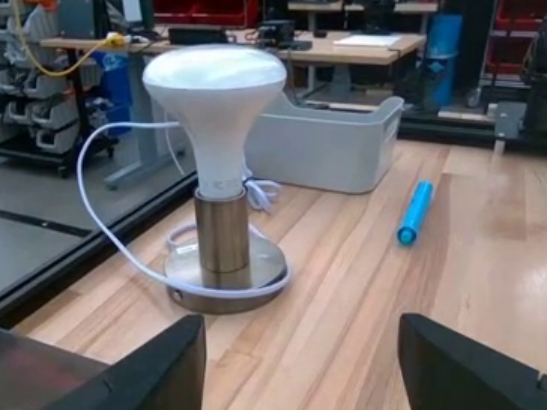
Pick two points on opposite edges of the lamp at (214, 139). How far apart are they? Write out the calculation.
Physical span ≈ 18.5 cm
Edge pixels: (214, 45), (214, 311)
Span in pixels = 311 - 45 = 266 px
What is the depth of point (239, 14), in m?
4.898
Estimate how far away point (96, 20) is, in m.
2.513
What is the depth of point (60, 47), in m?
2.604
